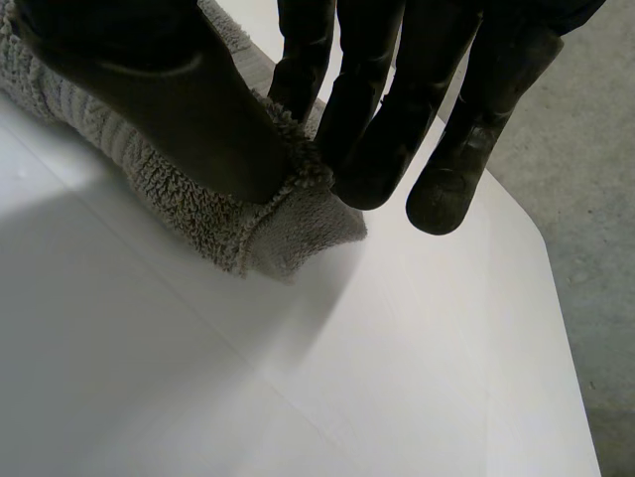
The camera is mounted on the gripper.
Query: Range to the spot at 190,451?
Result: approx. 11.8 cm
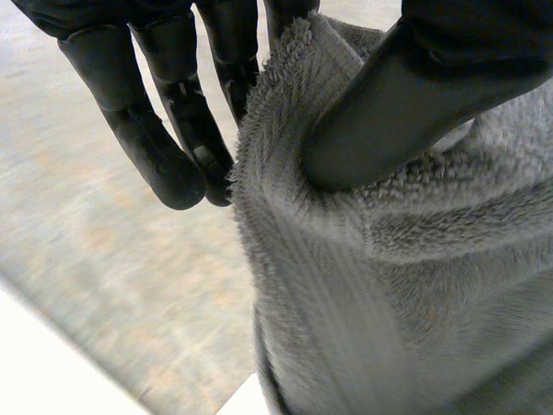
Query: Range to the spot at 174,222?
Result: approx. 67.6 cm
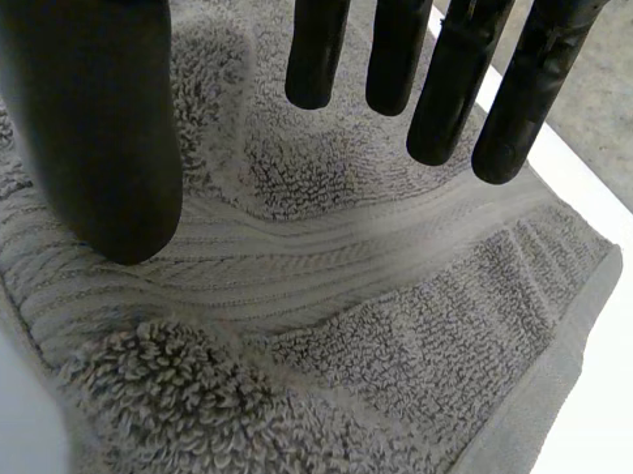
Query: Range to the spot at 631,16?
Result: approx. 55.1 cm
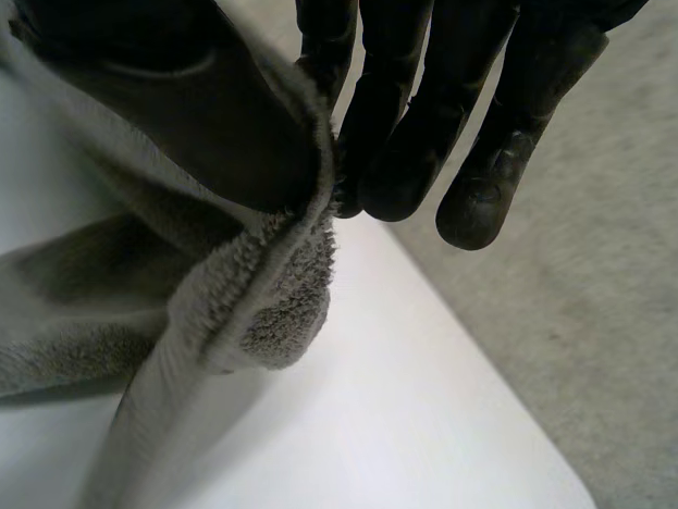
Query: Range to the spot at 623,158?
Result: approx. 57.9 cm
